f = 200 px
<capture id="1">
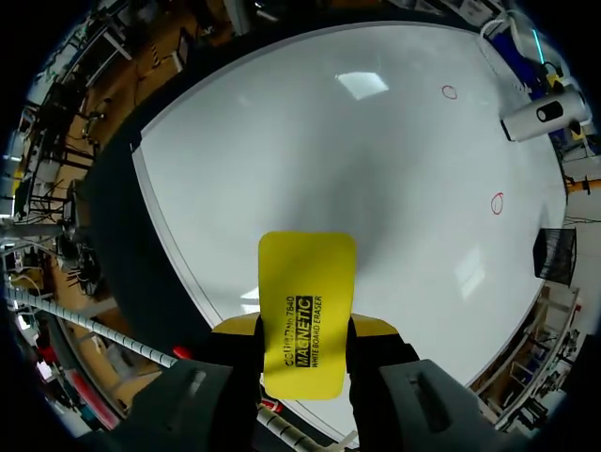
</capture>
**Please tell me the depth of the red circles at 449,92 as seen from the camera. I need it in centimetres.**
16.0

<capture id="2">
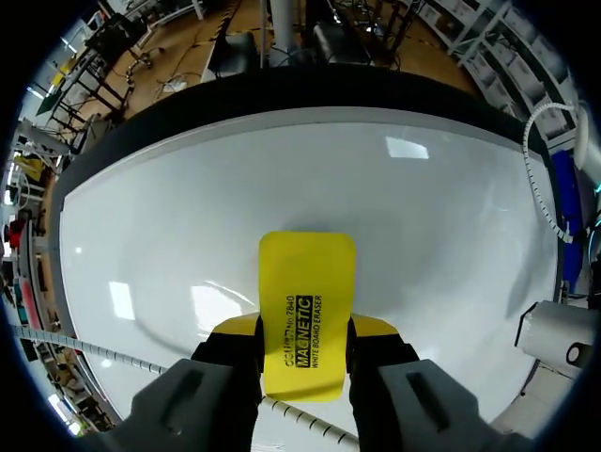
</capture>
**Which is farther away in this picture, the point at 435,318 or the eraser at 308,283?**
point at 435,318

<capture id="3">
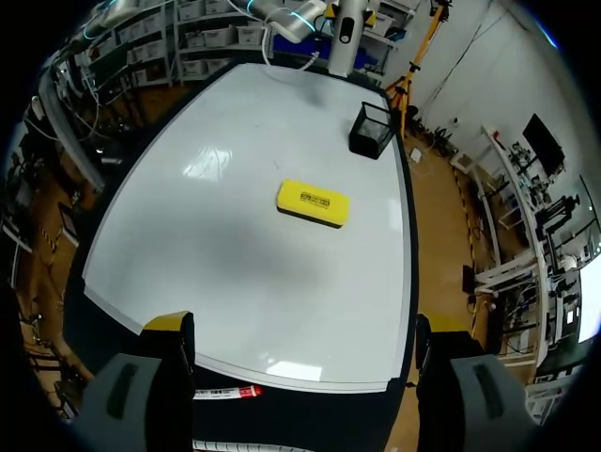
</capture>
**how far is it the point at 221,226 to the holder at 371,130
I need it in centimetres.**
33.0

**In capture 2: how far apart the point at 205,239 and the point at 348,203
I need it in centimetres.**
10.0

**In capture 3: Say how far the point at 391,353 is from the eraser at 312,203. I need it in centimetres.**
26.8

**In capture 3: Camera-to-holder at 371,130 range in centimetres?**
34.6

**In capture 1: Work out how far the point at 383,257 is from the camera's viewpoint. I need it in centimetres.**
16.3

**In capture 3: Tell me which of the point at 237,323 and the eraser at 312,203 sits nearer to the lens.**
point at 237,323

